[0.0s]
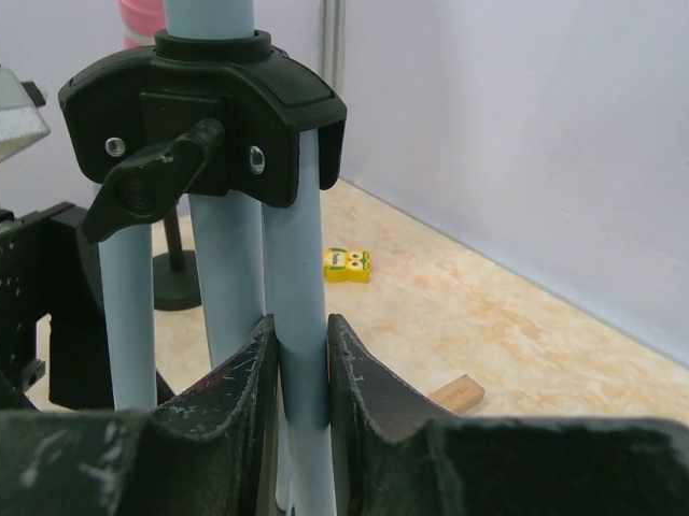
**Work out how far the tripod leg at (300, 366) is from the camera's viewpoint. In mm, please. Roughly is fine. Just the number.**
126

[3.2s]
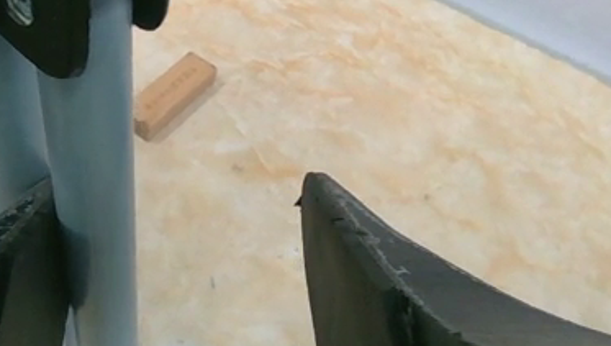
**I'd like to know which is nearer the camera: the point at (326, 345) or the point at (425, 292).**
point at (425, 292)

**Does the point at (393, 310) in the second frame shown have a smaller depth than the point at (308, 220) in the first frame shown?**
Yes

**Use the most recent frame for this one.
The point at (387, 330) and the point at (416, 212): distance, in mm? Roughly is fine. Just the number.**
389

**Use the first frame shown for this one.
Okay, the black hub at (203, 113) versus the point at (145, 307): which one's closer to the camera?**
black hub at (203, 113)

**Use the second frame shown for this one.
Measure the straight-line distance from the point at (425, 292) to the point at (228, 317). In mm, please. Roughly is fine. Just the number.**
318

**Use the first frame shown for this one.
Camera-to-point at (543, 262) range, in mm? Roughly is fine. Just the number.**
622

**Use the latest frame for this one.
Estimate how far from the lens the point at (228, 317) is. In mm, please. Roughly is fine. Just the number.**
397

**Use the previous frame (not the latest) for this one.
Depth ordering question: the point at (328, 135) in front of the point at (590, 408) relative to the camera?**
Yes

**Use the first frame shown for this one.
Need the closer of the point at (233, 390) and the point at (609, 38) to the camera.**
point at (233, 390)

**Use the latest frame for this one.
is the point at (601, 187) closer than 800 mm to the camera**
Yes

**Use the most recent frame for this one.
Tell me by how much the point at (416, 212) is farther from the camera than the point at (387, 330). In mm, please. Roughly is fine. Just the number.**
385

